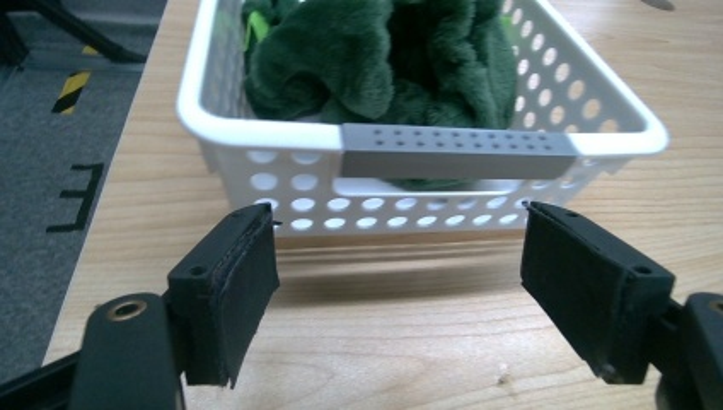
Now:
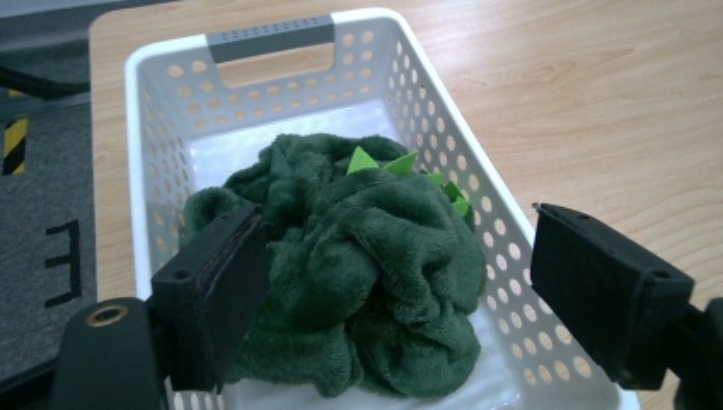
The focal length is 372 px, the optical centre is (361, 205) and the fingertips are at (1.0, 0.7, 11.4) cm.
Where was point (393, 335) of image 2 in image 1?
[420, 110]
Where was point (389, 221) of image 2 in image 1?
out of view
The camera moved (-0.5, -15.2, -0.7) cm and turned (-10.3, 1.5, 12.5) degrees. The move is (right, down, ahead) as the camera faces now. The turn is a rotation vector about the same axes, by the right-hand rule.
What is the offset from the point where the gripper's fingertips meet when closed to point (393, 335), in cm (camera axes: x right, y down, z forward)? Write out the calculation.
Same point in image 1: (420, 110)
Lens distortion: small
Corrected for the turn = (420, 110) rotated by (10.3, -1.5, -12.5) degrees = (383, 25)
Disparity in y = 25 − 335 = -310 px
Pixels from centre = 25 − 205 = -180 px
Depth = (focal length × move down − pixels from centre × move ahead) / disparity = (372 × (-15.2) − (-180) × (-0.7)) / (-310) = (-5654.4 − 126) / (-310) = -5780.4 / (-310) = 18.6 cm
Right of the camera = (x − centre x) × depth / focal length = (393 − 361) × 18.6 / 372 = 1.6 cm
Down from the camera = (y − centre y) × depth / focal length = (335 − 205) × 18.6 / 372 = 6.5 cm
Offset = (right, down, depth) − fingertips = (1.6, 6.5, 18.6) − (1.0, 0.7, 11.4) = (0.6, 5.8, 7.2) cm
Between the fingers? no
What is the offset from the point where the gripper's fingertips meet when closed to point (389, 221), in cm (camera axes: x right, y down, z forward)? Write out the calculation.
Same point in image 1: out of view, so can't triangulate
Depth by eye ≈ 14.6 cm
Right of the camera = (x − centre x) × depth / focal length = (389 − 361) × 14.6 / 372 = 1.1 cm
Down from the camera = (y − centre y) × depth / focal length = (221 − 205) × 14.6 / 372 = 0.6 cm
Offset = (right, down, depth) − fingertips = (1.1, 0.6, 14.6) − (1.0, 0.7, 11.4) = (0.1, -0.1, 3.2) cm
Between the fingers? no
